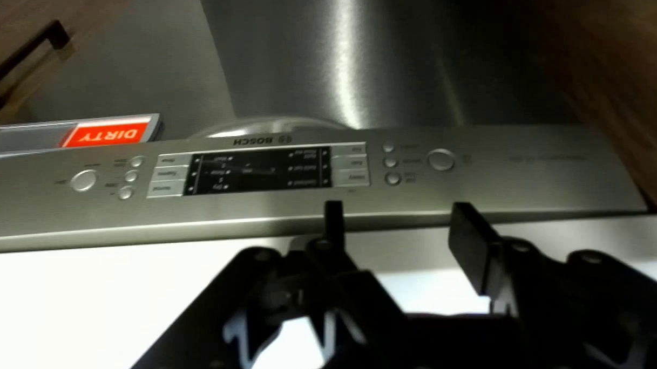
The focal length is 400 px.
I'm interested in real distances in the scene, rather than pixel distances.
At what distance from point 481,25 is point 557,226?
351 millimetres

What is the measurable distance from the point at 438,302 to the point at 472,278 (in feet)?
0.393

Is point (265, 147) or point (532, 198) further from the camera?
point (265, 147)

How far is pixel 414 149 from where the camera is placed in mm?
331

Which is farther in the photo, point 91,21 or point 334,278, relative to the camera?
point 91,21

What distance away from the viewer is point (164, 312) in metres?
0.271

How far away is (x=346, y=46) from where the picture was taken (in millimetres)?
506

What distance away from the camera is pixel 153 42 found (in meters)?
0.552

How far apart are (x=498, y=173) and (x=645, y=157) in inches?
5.63

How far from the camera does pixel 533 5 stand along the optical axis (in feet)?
1.936

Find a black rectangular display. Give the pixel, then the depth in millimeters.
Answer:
(263, 169), 328 millimeters

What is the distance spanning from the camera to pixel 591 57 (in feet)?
1.539

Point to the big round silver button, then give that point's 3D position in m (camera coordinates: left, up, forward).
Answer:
[441,159], at (-0.091, 0.020, 0.322)

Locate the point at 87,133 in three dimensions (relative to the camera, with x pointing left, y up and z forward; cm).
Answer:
(23.7, 5.0, 38.8)

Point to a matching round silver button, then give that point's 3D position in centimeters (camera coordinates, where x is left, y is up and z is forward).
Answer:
[84, 180], at (20.8, 0.3, 33.5)

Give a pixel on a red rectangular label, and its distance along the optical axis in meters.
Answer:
[106, 135], 0.384 meters

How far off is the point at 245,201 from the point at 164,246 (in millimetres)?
71

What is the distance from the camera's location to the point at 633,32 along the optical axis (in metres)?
0.510

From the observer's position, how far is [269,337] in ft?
0.387

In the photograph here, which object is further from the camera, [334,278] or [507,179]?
[507,179]

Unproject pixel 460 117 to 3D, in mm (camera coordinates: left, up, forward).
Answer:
(-127, 65, 385)
